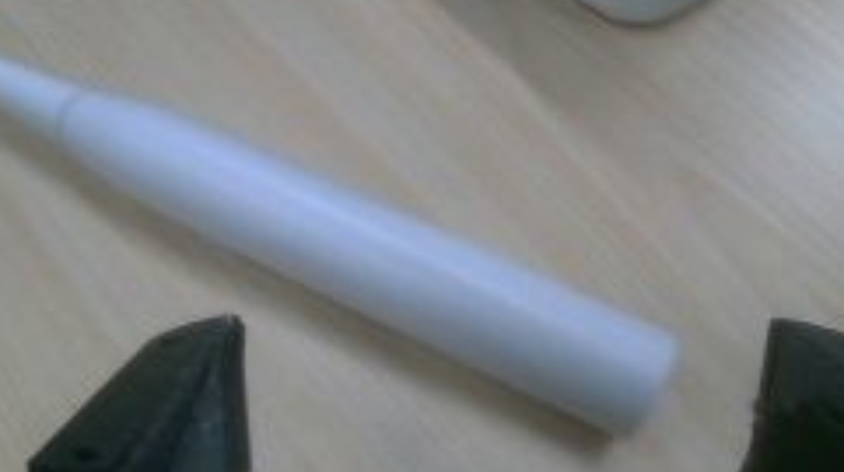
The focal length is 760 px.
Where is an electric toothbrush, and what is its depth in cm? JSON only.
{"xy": [355, 249], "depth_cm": 17.1}
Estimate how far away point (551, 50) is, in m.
0.23
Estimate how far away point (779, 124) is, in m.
0.23
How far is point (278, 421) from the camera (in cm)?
17.2
